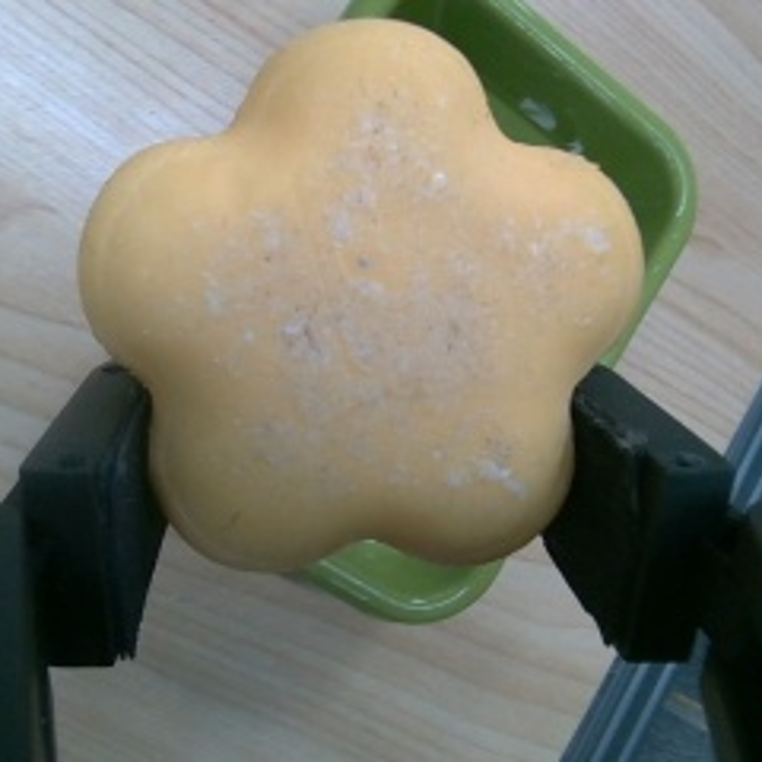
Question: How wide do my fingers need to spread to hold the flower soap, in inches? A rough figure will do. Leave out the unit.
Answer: 2

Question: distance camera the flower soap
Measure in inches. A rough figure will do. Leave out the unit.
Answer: 3

